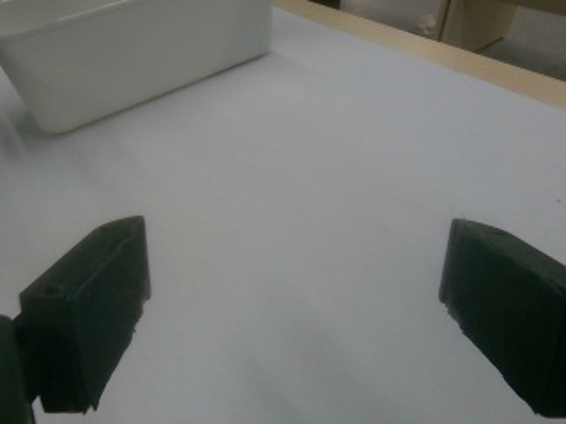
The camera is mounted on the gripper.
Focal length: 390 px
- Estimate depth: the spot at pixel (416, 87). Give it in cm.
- 38.0cm
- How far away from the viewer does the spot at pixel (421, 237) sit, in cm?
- 24.7cm
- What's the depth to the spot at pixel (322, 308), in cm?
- 21.4cm
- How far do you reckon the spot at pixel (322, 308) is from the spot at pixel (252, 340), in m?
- 0.043m
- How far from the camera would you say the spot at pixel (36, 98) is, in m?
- 0.306m
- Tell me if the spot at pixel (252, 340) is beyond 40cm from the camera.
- no
